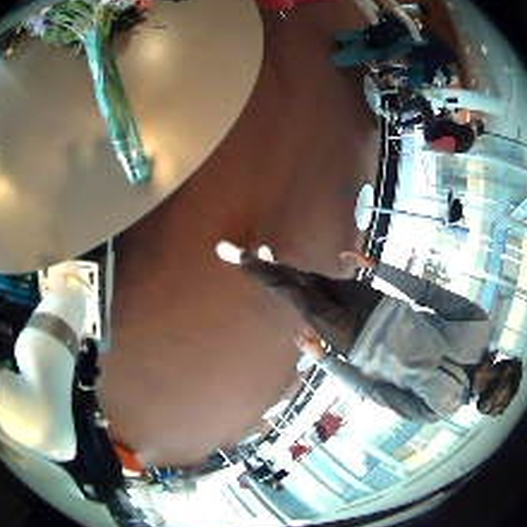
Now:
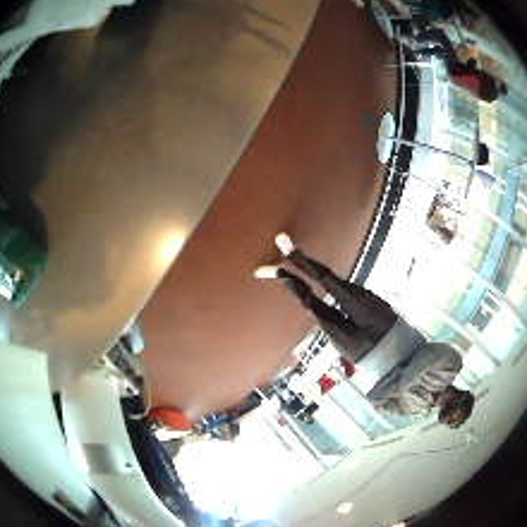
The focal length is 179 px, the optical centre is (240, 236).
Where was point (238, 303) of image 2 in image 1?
[209, 343]
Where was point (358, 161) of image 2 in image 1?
[337, 230]
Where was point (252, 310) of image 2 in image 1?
[223, 356]
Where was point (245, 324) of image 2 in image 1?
[214, 370]
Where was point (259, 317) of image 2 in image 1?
[230, 366]
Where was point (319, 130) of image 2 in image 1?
[300, 196]
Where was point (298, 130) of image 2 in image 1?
[280, 194]
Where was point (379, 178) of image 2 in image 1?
[360, 244]
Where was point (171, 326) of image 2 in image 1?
[139, 350]
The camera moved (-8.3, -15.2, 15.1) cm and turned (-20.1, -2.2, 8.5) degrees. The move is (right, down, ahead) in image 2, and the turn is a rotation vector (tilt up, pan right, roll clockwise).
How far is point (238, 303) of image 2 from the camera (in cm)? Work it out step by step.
Match in image 1: (209, 343)
Lens distortion: too large to triangulate
Depth ≈ 144.3 cm
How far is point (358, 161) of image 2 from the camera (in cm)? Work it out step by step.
Match in image 1: (337, 230)
Lens distortion: too large to triangulate
Depth ≈ 145.9 cm
